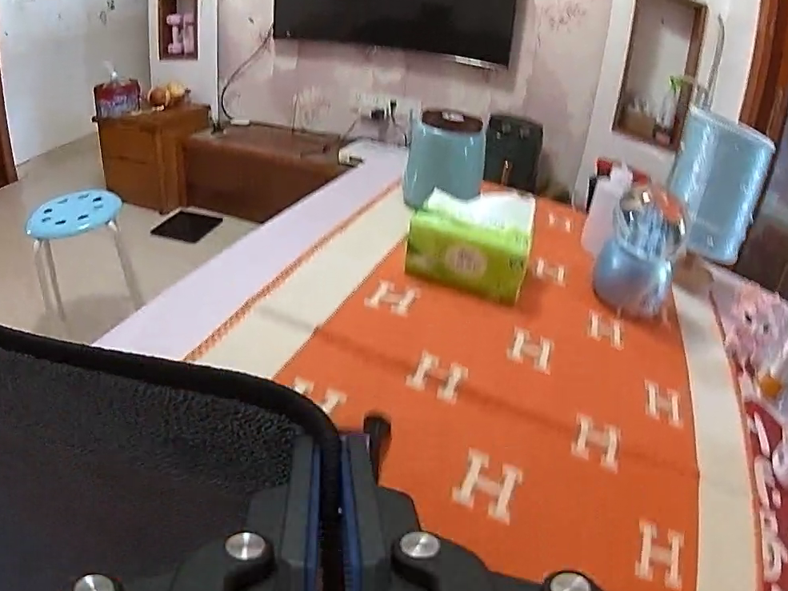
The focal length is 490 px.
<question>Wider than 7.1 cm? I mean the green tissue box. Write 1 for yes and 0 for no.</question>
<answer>1</answer>
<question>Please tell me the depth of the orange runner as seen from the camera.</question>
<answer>Seen from the camera, the orange runner lies at a depth of 36.9 cm.</answer>
